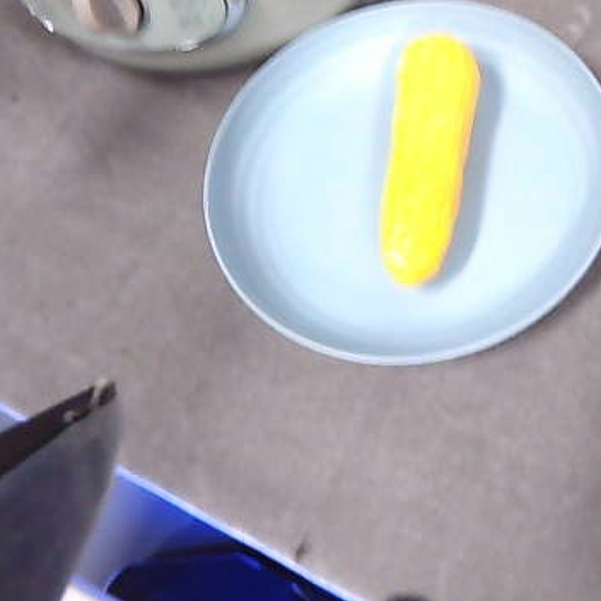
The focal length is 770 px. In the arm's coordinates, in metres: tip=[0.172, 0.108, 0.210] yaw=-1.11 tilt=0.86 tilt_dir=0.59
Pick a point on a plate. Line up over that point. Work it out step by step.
Plate: at (299, 152)
Where the gripper would land: (459, 548)
Error right in the picture ≈ -0.078 m
Error up in the picture ≈ 0.195 m
Picture right, in the arm's axes = (cos(yaw), sin(yaw)) = (cos(-1.11), sin(-1.11)) = (0.445, -0.896)
Picture up, in the arm's axes = (-sin(yaw), cos(yaw)) = (0.896, 0.445)
Move = error right × picture right + error up × picture up = -0.078 × (0.445, -0.896) + 0.195 × (0.896, 0.445) = (0.140, 0.157) m
Target = tip + move = (0.172, 0.108) + (0.140, 0.157) = (0.312, 0.265) m
Length of the move = √(0.140² + 0.157²) = 0.210 m
Lined up already (within 0.02 m)? 0.210 ≥ 0.02, so no
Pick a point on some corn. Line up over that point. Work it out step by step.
Corn: at (439, 72)
Where the gripper would land: (459, 548)
Error right in the picture ≈ -0.001 m
Error up in the picture ≈ 0.208 m
Picture right, in the arm's axes = (cos(yaw), sin(yaw)) = (cos(-1.11), sin(-1.11)) = (0.445, -0.896)
Picture up, in the arm's axes = (-sin(yaw), cos(yaw)) = (0.896, 0.445)
Move = error right × picture right + error up × picture up = -0.001 × (0.445, -0.896) + 0.208 × (0.896, 0.445) = (0.186, 0.093) m
Target = tip + move = (0.172, 0.108) + (0.186, 0.093) = (0.358, 0.201) m
Length of the move = √(0.186² + 0.093²) = 0.208 m
Lined up already (within 0.02 m)? 0.208 ≥ 0.02, so no
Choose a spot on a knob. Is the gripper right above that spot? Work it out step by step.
Knob: at (101, 0)
Where the gripper would land: (459, 548)
Error right in the picture ≈ -0.157 m
Error up in the picture ≈ 0.233 m
Picture right, in the arm's axes = (cos(yaw), sin(yaw)) = (cos(-1.11), sin(-1.11)) = (0.445, -0.896)
Picture up, in the arm's axes = (-sin(yaw), cos(yaw)) = (0.896, 0.445)
Move = error right × picture right + error up × picture up = -0.157 × (0.445, -0.896) + 0.233 × (0.896, 0.445) = (0.139, 0.244) m
Target = tip + move = (0.172, 0.108) + (0.139, 0.244) = (0.311, 0.352) m
Length of the move = √(0.139² + 0.244²) = 0.281 m
Lined up (within 0.02 m)? 0.281 ≥ 0.02, so no
